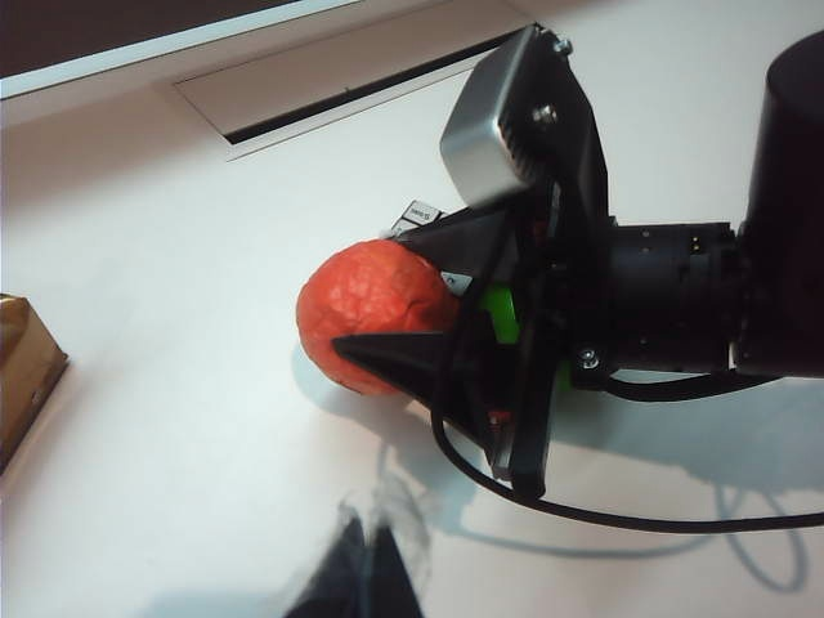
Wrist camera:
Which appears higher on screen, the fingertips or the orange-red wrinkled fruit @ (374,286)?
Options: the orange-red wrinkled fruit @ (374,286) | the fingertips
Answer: the orange-red wrinkled fruit @ (374,286)
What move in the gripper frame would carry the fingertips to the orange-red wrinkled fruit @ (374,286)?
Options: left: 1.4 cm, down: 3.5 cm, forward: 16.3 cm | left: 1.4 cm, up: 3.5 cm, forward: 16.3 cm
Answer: left: 1.4 cm, down: 3.5 cm, forward: 16.3 cm
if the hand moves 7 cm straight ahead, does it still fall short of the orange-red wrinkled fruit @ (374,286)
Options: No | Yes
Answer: Yes
